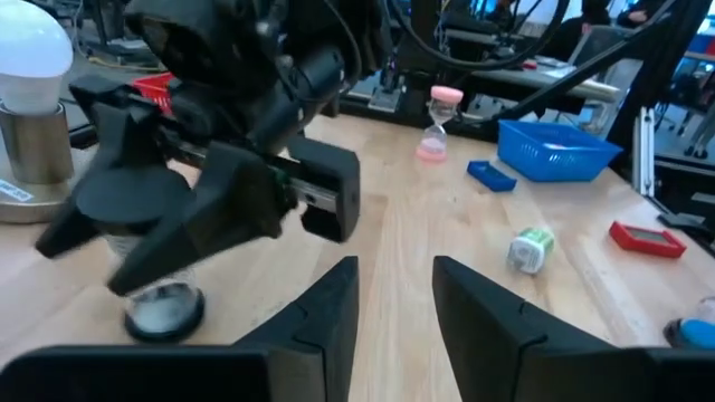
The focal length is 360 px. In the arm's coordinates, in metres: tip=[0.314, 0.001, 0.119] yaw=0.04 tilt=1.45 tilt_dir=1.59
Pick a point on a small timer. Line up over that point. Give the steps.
Small timer: pixel (644, 240)
Where the gripper would land: below the image
Offset right in the image ≈ 0.308 m
Offset up in the image ≈ 0.235 m
Image right, in the arm's axes = (cos(yaw), sin(yaw)) = (cos(0.04), sin(0.04)) = (0.999, 0.040)
Image up, in the arm's axes = (-sin(yaw), cos(yaw)) = (-0.040, 0.999)
Move = offset right × image right + offset up × image up = 0.308 × (0.999, 0.040) + 0.235 × (-0.040, 0.999) = (0.298, 0.247) m
New position = tip + move = (0.314, 0.001) + (0.298, 0.247) = (0.612, 0.248) m
Distance to move = √(0.298² + 0.247²) = 0.387 m
Lined up before the move (within 0.02 m)? 0.387 ≥ 0.02, so no
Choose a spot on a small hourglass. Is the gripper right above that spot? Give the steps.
Small hourglass: pixel (448, 96)
Where the gripper would land: below the image
Offset right in the image ≈ 0.107 m
Offset up in the image ≈ 0.408 m
Image right, in the arm's axes = (cos(yaw), sin(yaw)) = (cos(0.04), sin(0.04)) = (0.999, 0.040)
Image up, in the arm's axes = (-sin(yaw), cos(yaw)) = (-0.040, 0.999)
Move = offset right × image right + offset up × image up = 0.107 × (0.999, 0.040) + 0.408 × (-0.040, 0.999) = (0.091, 0.412) m
New position = tip + move = (0.314, 0.001) + (0.091, 0.412) = (0.405, 0.413) m
Distance to move = √(0.091² + 0.412²) = 0.422 m
Lined up (within 0.02 m)? 0.422 ≥ 0.02, so no
